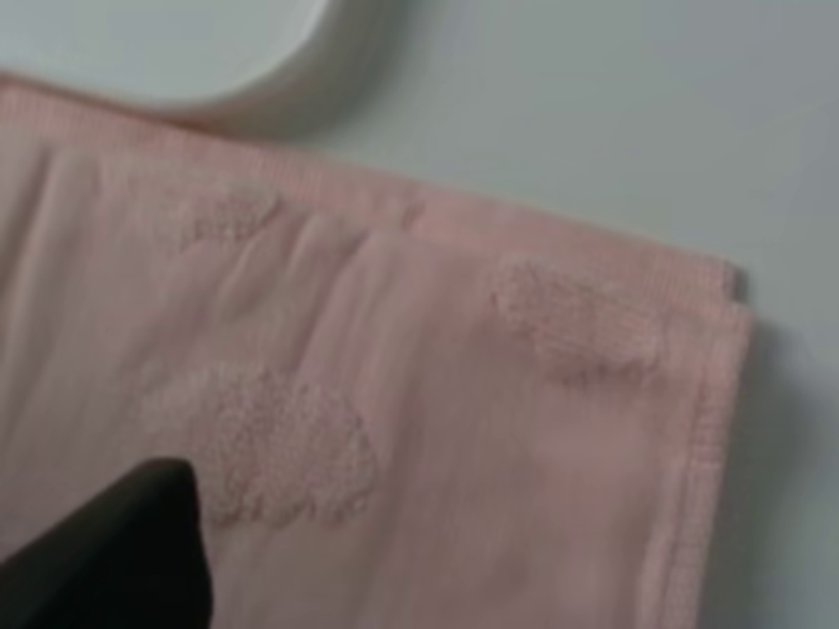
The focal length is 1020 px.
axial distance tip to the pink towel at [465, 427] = 2.9 inches
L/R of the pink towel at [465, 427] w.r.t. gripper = left
